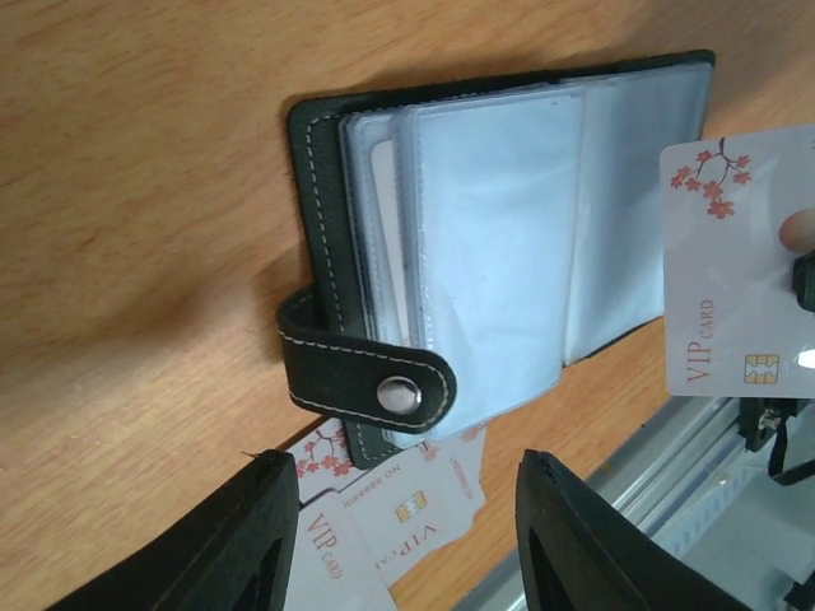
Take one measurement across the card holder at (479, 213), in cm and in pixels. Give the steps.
True span ≈ 9.7 cm
Edges: (482, 79), (521, 402)
Span in pixels = √((521 − 482)² + (402 − 79)²) = 325 px
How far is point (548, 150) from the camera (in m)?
0.131
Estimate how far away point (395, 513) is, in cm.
17.0
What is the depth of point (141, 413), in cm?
11.4
